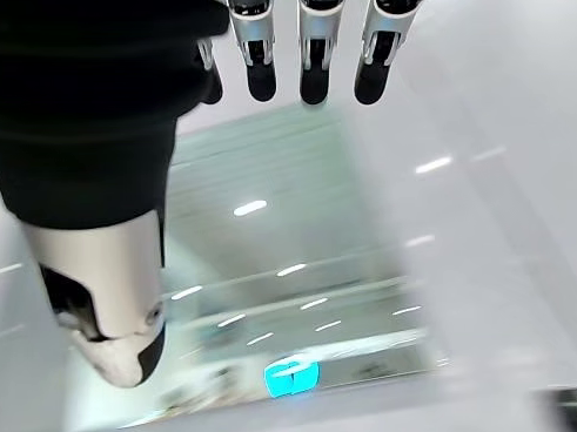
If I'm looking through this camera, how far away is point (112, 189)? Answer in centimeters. Depth: 5.6 centimeters.
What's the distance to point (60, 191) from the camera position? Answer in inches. Its depth is about 2.1 inches.
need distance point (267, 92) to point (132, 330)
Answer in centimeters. I get 15.3 centimeters.
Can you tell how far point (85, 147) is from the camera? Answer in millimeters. It's about 49 millimeters away.
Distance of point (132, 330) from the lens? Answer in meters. 0.075 meters or so.
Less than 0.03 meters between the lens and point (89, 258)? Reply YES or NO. NO
